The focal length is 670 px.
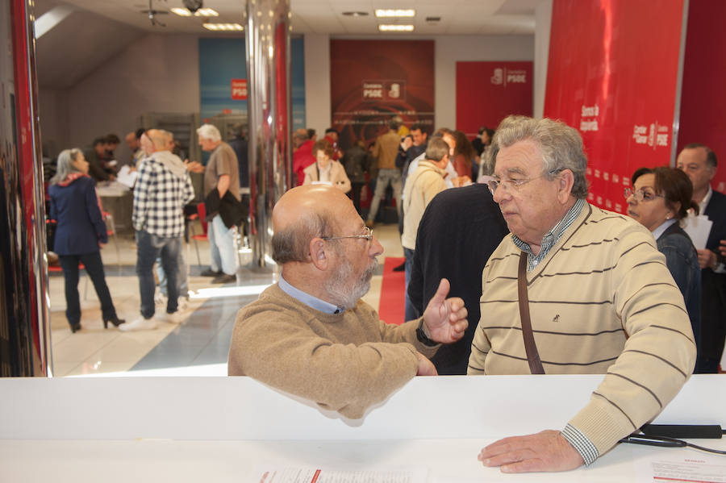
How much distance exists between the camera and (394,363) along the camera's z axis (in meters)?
1.35

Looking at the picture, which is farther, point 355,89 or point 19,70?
point 355,89

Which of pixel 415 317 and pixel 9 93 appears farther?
pixel 415 317

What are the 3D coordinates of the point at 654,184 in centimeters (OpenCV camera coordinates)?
(136, -27, 311)

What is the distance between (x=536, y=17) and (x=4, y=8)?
37.9 feet

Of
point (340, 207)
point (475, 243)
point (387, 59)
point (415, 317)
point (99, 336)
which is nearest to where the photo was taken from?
point (340, 207)

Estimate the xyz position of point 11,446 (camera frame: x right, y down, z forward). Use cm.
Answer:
(-75, 44, 142)

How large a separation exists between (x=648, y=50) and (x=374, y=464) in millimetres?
4955

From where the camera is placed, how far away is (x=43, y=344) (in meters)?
2.47

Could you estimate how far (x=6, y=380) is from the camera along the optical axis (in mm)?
1500

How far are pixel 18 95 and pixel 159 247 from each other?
151 inches

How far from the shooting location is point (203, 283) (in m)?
7.76

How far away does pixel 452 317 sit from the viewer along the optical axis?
1743 millimetres

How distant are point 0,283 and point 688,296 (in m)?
2.62

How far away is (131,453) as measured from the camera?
137 cm

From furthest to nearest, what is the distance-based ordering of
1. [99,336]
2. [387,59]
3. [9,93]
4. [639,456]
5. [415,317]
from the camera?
1. [387,59]
2. [99,336]
3. [415,317]
4. [9,93]
5. [639,456]

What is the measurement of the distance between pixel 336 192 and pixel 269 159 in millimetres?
5538

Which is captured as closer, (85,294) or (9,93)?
(9,93)

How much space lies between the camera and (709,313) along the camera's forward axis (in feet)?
12.3

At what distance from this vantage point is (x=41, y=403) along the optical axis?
1449mm

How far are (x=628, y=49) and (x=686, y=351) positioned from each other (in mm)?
5162

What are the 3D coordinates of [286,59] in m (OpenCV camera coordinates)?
(-0.77, -1.85, 6.76)

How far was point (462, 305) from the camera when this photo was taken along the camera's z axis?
1.77 metres
